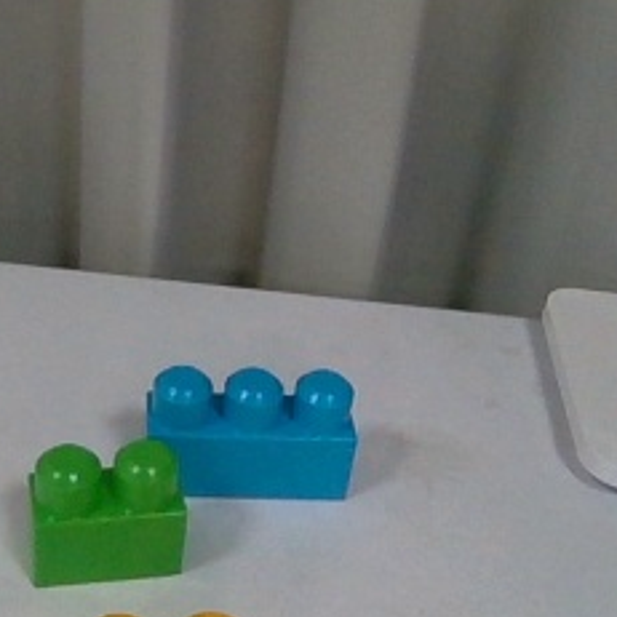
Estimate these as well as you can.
[INFO] true length of the blue three-stud brick at 252,439: 3.7 in
[INFO] the green brick at 108,524 aperture needed: 2.5 in
[INFO] distance the green brick at 108,524 to the blue three-stud brick at 252,439: 3.3 in
